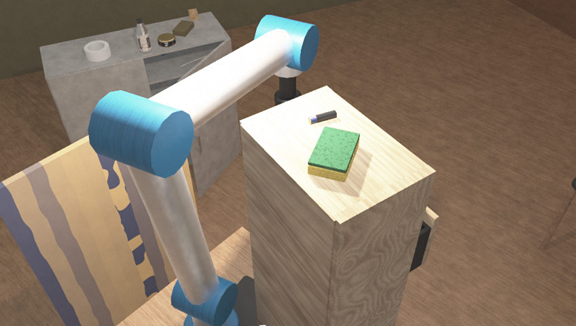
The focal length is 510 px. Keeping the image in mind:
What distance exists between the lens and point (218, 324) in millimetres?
1196

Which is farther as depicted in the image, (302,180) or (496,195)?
(496,195)

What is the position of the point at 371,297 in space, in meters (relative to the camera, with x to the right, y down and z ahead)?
(0.154, 0.246, 0.934)

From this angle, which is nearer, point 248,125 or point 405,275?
point 248,125

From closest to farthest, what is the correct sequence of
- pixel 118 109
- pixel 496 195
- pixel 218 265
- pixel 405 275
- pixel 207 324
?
pixel 118 109 → pixel 405 275 → pixel 207 324 → pixel 218 265 → pixel 496 195

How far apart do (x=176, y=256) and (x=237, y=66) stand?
0.391 meters

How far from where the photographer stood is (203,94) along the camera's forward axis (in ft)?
2.889

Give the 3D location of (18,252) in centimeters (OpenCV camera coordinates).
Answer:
(-132.1, 43.8, 250.2)

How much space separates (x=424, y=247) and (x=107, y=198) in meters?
0.912

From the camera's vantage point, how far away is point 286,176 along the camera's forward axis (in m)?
0.796

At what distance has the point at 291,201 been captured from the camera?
32.17 inches

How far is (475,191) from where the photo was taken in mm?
2781

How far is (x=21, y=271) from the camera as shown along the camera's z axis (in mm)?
2420

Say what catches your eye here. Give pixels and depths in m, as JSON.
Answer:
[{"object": "battery", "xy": [322, 117], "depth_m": 0.870}, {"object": "sponge", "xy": [333, 153], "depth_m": 0.780}]

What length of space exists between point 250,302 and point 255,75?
26.64 inches

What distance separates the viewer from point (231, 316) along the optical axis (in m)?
1.330

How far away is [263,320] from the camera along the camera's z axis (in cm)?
126.4

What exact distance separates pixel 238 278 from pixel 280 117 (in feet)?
2.339
